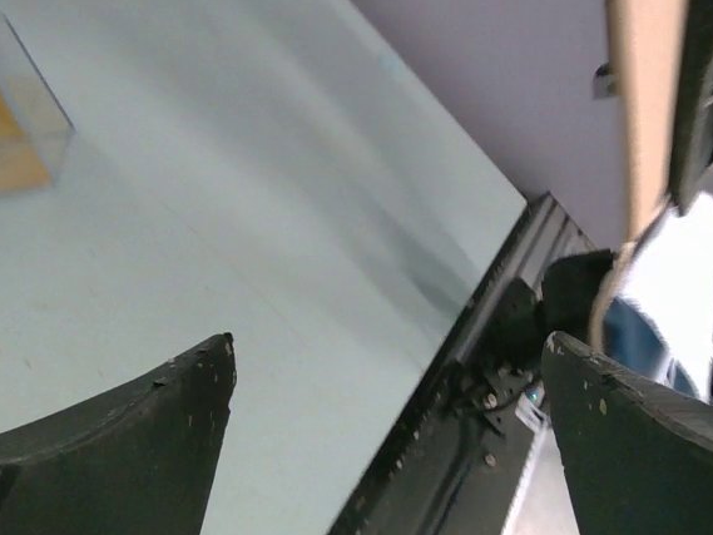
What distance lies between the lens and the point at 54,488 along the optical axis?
0.07 metres

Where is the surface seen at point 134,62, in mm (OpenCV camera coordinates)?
(-190, -177, 478)

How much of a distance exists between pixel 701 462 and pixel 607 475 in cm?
3.4

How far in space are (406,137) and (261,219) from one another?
0.842ft

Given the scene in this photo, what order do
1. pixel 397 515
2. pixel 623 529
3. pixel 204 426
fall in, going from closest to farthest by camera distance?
pixel 623 529, pixel 204 426, pixel 397 515

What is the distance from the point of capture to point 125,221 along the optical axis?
1.335 feet

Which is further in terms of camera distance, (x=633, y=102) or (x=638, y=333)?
(x=638, y=333)

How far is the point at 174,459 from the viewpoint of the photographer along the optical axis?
0.359ft

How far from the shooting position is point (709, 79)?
155 millimetres

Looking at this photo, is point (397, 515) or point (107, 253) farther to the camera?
point (397, 515)

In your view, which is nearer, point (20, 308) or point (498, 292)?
point (20, 308)

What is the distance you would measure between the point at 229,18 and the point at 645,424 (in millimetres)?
591

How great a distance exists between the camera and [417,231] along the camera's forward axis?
588mm

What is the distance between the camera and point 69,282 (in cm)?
36.6

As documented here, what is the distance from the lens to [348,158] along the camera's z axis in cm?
57.8

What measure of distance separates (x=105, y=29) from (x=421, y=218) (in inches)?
13.63

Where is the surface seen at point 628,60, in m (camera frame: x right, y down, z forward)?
(0.056, -0.042, 0.107)

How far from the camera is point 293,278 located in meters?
0.47

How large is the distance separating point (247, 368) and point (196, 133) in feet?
0.70

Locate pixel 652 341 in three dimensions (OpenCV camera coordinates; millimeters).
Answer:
(76, 19, 132)

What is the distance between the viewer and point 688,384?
5.31 inches

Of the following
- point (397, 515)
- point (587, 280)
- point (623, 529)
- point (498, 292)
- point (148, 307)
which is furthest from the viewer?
point (498, 292)

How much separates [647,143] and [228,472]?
1.094ft
